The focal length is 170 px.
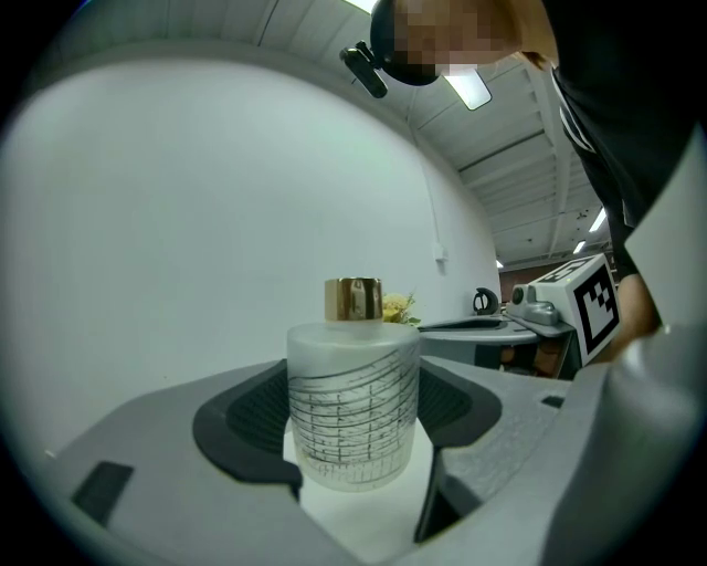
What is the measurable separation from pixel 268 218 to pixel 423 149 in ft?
3.591

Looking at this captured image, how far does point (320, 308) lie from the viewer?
0.446 meters

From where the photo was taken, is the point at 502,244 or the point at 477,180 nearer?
the point at 477,180

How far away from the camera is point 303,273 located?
0.425 m

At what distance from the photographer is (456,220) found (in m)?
0.975

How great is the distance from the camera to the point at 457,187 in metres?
1.141

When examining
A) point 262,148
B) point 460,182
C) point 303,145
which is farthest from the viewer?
point 460,182

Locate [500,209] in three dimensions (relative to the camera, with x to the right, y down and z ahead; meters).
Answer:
(2.234, -1.087, 1.945)

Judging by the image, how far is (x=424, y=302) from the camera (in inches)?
27.15

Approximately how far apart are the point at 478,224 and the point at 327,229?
5.034 feet

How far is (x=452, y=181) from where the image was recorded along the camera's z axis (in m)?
1.078

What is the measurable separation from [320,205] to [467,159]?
6.299ft

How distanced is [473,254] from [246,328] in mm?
1395

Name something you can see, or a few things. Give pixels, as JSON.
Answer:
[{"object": "bottle", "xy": [355, 404]}]

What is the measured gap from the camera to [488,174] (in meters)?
1.312

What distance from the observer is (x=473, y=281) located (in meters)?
1.049

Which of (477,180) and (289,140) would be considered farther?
(477,180)

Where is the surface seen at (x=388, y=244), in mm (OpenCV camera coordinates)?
(121, -129, 587)
